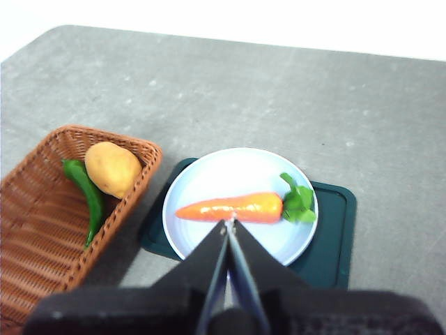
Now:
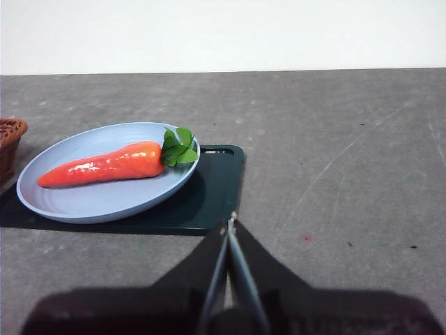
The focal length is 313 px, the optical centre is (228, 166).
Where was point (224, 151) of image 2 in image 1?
[335, 194]
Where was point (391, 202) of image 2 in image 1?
out of view
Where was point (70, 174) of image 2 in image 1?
[203, 214]
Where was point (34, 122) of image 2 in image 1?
[151, 113]
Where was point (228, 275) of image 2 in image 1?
on the gripper
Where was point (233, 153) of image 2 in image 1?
[346, 201]
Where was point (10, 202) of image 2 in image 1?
[154, 226]
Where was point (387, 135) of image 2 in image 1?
out of view
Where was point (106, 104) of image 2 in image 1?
[212, 93]
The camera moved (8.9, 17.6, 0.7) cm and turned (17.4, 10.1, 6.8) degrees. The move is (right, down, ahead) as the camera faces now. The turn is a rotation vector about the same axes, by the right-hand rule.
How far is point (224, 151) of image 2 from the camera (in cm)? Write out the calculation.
Match in image 1: (335, 194)
Lens distortion: small
Without the rotation = (335, 194) rotated by (-17.4, -10.1, -6.8) degrees = (290, 282)
Parallax in y = 282 - 151 = 131 px
Pixels from centre = 282 - 166 = 116 px
Depth = (focal length * move down - pixels from centre * move ahead) / parallax = (313 * 17.6 - 116 * 0.7) / 131 = (5508.8 - 81.2) / 131 = 5427.6 / 131 = 41.4 cm
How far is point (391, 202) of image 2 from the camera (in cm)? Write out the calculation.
Match in image 1: out of view, so can't triangulate
Depth: about 32.3 cm
